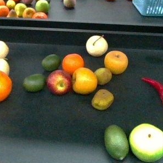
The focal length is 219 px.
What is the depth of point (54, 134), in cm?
58.4
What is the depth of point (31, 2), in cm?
140.7
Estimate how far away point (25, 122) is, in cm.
61.8
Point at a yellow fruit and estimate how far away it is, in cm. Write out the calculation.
Location: (84, 80)
Opposite edges: (84, 67), (84, 94)
Span in the image = 94 - 67 = 27 px
Real span ≈ 8.7 cm
Depth = focal length * real span / span in the image = 219 * 8.7 / 27 = 70.6 cm
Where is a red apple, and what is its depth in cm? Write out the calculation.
Location: (59, 80)
Opposite edges: (46, 82), (71, 82)
Span in the image = 71 - 46 = 25 px
Real span ≈ 7.9 cm
Depth = focal length * real span / span in the image = 219 * 7.9 / 25 = 69.2 cm
